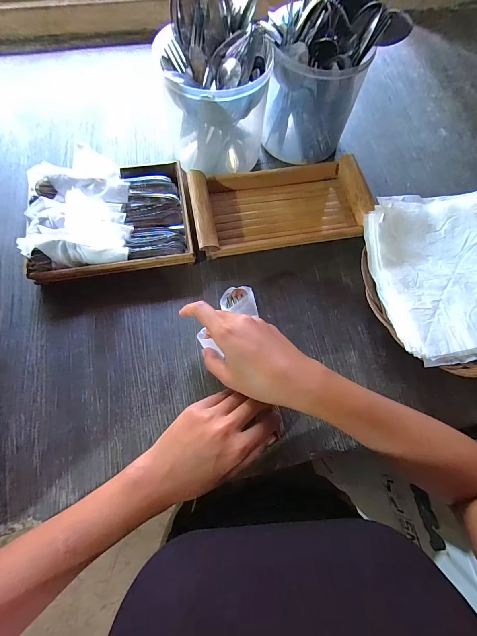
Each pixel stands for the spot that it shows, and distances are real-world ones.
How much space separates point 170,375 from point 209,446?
0.115m

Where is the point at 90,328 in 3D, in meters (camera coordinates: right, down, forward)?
(-0.184, 0.013, 0.372)

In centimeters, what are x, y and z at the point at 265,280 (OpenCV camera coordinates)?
(3.7, -5.1, 40.8)

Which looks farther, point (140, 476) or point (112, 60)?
point (112, 60)

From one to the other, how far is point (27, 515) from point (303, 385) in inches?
11.98

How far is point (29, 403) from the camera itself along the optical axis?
0.338 meters

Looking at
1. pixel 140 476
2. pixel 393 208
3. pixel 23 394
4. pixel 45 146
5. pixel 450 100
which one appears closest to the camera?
pixel 140 476

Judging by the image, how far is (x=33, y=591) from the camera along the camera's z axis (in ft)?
0.751

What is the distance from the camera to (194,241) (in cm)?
38.1

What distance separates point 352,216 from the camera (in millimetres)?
436

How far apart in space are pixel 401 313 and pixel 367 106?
1.370ft

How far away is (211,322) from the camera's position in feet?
0.957

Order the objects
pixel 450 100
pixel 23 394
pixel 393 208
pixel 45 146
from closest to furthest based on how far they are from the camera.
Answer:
pixel 23 394
pixel 393 208
pixel 45 146
pixel 450 100

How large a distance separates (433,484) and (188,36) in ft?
1.822

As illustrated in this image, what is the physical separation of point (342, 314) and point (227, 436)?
224mm

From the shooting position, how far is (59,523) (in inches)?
9.79

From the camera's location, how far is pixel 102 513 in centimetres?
25.1

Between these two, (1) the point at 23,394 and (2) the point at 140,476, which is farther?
(1) the point at 23,394

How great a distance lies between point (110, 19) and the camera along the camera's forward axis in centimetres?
57.2

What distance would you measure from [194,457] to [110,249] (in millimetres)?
265

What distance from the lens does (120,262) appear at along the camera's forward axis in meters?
0.376

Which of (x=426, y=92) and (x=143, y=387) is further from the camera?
(x=426, y=92)

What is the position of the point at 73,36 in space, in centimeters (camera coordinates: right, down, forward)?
(-31.5, -53.7, 57.0)
